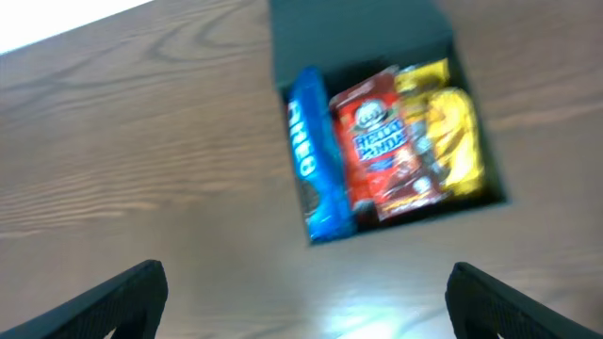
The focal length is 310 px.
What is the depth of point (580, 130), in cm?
34.6
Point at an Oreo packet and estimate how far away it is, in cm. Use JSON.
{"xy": [317, 153], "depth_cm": 30.9}
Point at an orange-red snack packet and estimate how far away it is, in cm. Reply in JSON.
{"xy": [388, 170], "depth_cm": 31.0}
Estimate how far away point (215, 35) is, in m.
0.472
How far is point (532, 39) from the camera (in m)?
0.372
